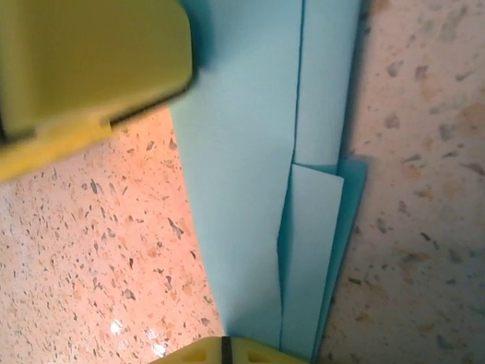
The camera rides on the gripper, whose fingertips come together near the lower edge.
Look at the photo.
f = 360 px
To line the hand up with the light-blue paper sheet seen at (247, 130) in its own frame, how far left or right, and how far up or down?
0.4cm right, 5.6cm up
